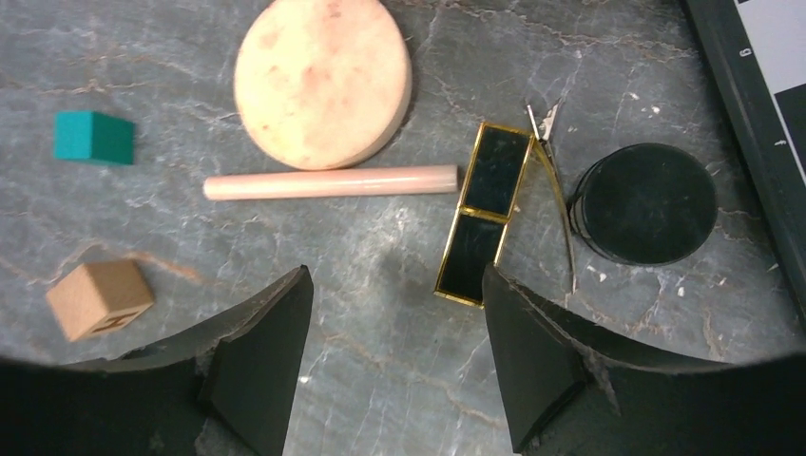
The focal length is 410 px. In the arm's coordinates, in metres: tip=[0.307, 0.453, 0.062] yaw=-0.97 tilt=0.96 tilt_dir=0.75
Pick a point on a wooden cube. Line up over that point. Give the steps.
Wooden cube: pixel (99, 298)
Spot straight below the gripper: (418, 269)
Offset right in the image ≈ -0.157 m
Offset up in the image ≈ -0.015 m
Image right, in the arm's axes = (cos(yaw), sin(yaw)) = (cos(-0.97), sin(-0.97)) = (0.565, -0.825)
Image up, in the arm's axes = (-sin(yaw), cos(yaw)) = (0.825, 0.565)
Move = offset right · image right + offset up · image up = -0.157 · (0.565, -0.825) + (-0.015) · (0.825, 0.565) = (-0.101, 0.121) m
New position = tip + move = (0.307, 0.453) + (-0.101, 0.121) = (0.206, 0.574) m
Length of the move = √((-0.101)² + 0.121²) = 0.158 m
Lined up before the move (within 0.02 m)? 0.158 ≥ 0.02, so no
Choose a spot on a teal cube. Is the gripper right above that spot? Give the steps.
Teal cube: pixel (93, 137)
Spot straight below the gripper: (418, 269)
Offset right in the image ≈ -0.167 m
Offset up in the image ≈ 0.069 m
Image right, in the arm's axes = (cos(yaw), sin(yaw)) = (cos(-0.97), sin(-0.97)) = (0.565, -0.825)
Image up, in the arm's axes = (-sin(yaw), cos(yaw)) = (0.825, 0.565)
Move = offset right · image right + offset up · image up = -0.167 · (0.565, -0.825) + 0.069 · (0.825, 0.565) = (-0.037, 0.177) m
New position = tip + move = (0.307, 0.453) + (-0.037, 0.177) = (0.270, 0.630) m
Length of the move = √((-0.037)² + 0.177²) = 0.181 m
Lined up (within 0.02 m)? 0.181 ≥ 0.02, so no
